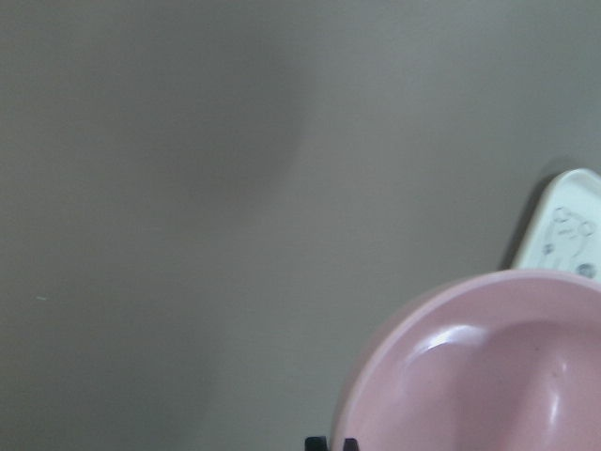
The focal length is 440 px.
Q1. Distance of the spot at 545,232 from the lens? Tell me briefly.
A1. Close to 407 millimeters.

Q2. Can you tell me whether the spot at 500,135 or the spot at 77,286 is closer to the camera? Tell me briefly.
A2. Looks like the spot at 77,286.

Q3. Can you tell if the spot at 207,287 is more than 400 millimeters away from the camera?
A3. No

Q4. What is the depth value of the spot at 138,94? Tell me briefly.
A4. 262 millimeters from the camera.

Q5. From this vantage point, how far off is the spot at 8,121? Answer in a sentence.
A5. The camera is 241 millimeters from the spot at 8,121.

